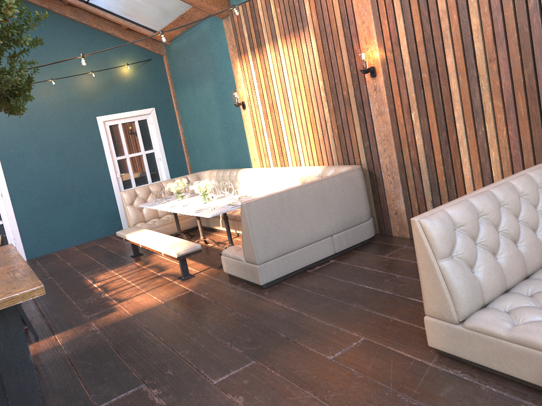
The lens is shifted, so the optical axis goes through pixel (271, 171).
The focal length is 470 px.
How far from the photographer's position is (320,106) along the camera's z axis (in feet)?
19.1

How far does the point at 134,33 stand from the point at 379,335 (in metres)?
7.72

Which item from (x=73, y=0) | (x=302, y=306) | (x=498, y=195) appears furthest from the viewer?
(x=73, y=0)

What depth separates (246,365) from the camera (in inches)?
124

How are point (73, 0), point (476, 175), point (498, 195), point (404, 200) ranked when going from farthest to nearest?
point (73, 0) > point (404, 200) > point (476, 175) > point (498, 195)

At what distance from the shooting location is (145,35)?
30.0 feet

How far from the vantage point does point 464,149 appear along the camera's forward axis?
14.1 feet

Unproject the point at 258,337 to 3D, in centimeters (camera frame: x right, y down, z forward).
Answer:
(-10, 124, 352)

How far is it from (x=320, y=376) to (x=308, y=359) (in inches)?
9.1

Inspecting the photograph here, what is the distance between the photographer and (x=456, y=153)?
438cm

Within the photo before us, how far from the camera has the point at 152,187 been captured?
796 centimetres

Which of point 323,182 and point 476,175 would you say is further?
point 323,182

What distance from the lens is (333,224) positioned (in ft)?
16.1

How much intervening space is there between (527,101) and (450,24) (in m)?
0.96

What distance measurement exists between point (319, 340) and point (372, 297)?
0.73 meters

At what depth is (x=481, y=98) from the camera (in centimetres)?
408

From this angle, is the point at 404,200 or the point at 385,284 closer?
the point at 385,284

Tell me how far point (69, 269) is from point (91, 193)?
7.08 ft

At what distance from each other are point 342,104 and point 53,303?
402 centimetres

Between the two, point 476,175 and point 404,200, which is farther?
point 404,200

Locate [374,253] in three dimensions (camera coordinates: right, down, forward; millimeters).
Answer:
(1073, 852, 4857)

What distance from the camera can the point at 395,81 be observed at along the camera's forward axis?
4.77m

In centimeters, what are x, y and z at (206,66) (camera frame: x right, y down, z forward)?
(-113, -183, 813)
